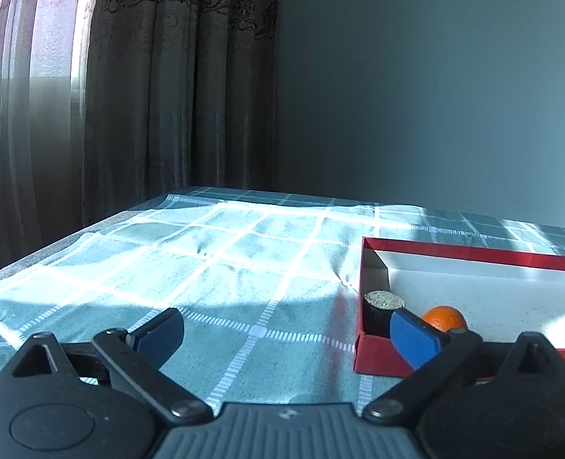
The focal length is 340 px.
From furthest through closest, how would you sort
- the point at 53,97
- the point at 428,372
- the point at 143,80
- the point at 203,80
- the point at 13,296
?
the point at 203,80 > the point at 143,80 > the point at 53,97 > the point at 13,296 > the point at 428,372

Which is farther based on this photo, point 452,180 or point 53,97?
point 452,180

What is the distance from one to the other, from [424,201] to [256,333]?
3.529 ft

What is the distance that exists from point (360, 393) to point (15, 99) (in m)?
0.83

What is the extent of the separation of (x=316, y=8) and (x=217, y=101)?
2.022ft

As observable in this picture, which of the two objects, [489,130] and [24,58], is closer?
[24,58]

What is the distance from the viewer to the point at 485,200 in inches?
41.22

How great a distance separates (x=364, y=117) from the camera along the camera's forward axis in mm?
1189

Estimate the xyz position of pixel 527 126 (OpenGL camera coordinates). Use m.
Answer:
(0.845, 0.357, -0.896)

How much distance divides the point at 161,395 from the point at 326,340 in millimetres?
198

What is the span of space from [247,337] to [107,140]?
79.6 cm

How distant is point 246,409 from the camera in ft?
0.20

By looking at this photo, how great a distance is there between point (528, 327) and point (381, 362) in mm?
173

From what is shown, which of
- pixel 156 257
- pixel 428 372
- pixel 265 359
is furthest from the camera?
pixel 156 257

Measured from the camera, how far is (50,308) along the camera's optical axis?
253 millimetres

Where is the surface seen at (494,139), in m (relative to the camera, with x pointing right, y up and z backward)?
(0.738, 0.316, -0.975)

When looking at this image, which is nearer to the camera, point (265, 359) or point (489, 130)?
point (265, 359)

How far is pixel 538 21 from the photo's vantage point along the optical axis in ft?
2.46

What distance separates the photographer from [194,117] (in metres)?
1.00

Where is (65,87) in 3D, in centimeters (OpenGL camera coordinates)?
(-54.1, 35.2, -65.6)

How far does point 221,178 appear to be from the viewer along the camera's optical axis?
108.5 cm

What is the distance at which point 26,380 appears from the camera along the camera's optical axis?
56 millimetres

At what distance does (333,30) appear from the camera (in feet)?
3.77
